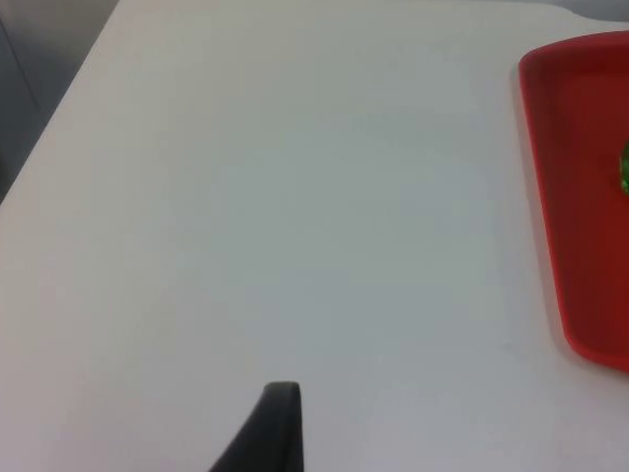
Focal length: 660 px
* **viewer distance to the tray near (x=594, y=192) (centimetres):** 54.1
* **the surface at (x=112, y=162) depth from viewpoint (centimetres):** 57.1
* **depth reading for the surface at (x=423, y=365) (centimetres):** 43.6
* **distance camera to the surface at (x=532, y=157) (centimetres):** 56.7
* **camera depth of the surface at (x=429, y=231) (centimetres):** 51.4
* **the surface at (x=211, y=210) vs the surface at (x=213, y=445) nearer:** surface at (x=213, y=445)
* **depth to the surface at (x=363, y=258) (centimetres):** 49.7
